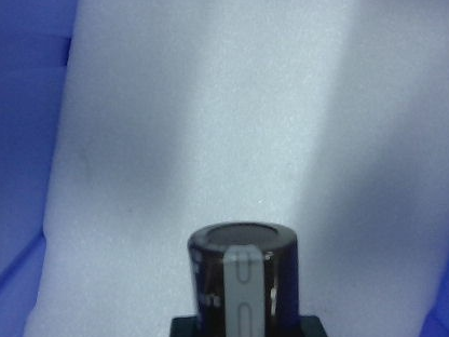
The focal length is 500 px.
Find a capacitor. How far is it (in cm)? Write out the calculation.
Location: (244, 264)
Edges: (196, 323), (297, 320)
Apparent size = sqrt((297 - 196)^2 + (323 - 320)^2) = 101 px
Actual size: about 2.9 cm
Depth = focal length * actual size / apparent size = 500 * 2.9 / 101 = 14.4 cm
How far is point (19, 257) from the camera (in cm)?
20.2
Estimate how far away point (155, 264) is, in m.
0.24
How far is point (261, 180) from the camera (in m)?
0.23
